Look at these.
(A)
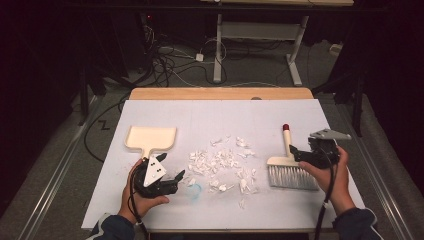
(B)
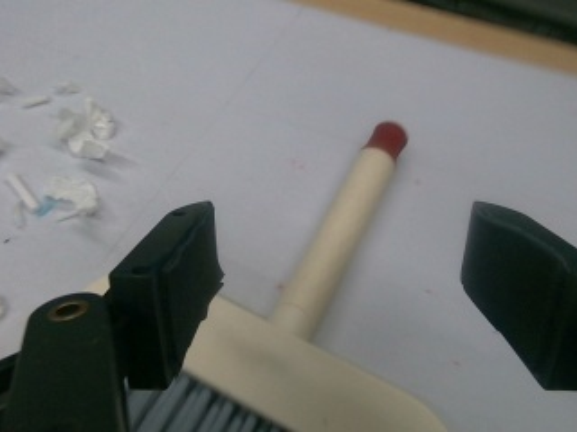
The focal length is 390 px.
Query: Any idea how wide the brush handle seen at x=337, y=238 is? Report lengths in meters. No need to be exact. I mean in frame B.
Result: 0.02 m
